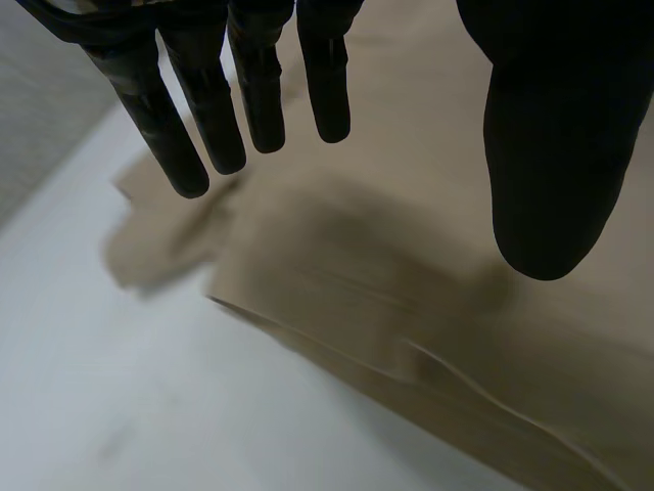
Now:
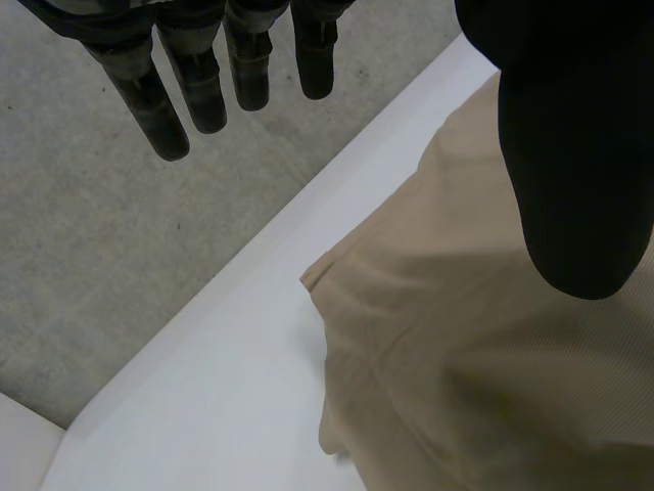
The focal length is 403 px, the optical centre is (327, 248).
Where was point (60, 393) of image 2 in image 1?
out of view
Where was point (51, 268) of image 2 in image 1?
out of view
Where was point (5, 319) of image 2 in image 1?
out of view
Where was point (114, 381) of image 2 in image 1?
out of view
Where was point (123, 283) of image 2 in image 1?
out of view
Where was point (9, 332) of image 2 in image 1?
out of view
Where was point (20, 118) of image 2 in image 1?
out of view
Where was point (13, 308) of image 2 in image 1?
out of view
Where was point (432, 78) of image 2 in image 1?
out of view
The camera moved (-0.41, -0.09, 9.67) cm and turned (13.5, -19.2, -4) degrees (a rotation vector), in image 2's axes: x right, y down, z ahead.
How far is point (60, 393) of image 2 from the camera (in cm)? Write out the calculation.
Same point in image 1: out of view, so can't triangulate
Estimated depth ≈ 63.9 cm
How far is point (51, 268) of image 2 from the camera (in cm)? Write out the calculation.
Same point in image 1: out of view, so can't triangulate
Estimated depth ≈ 60.5 cm
